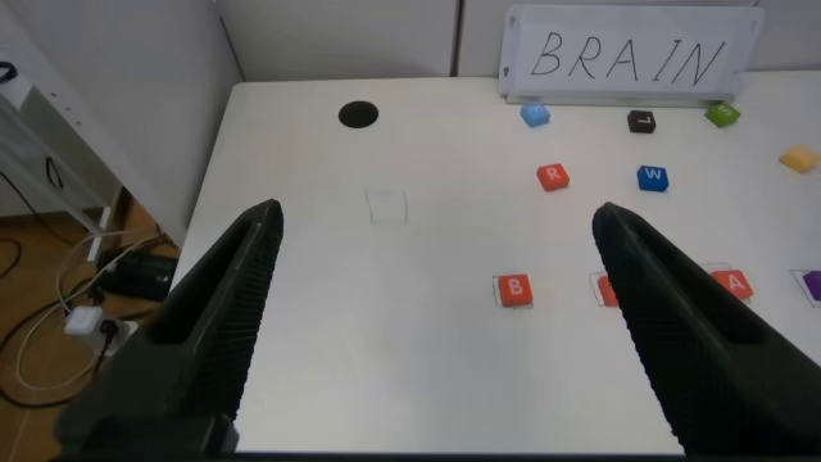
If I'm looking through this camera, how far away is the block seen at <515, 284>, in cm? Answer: It's roughly 43.8 cm from the lens.
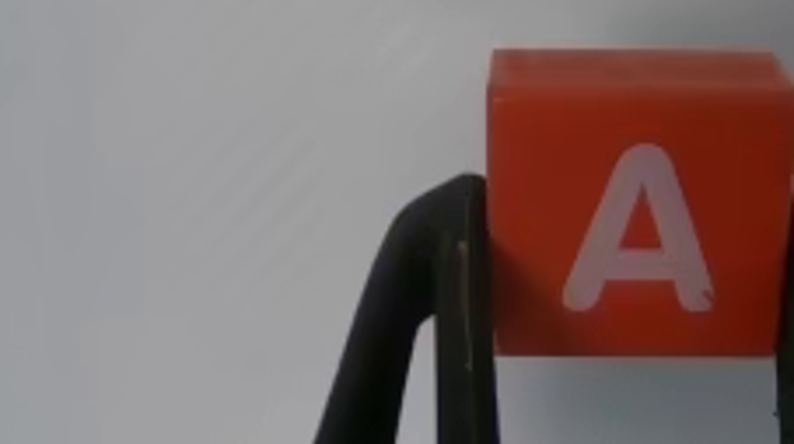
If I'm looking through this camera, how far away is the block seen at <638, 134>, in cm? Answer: It's roughly 10.9 cm from the lens.
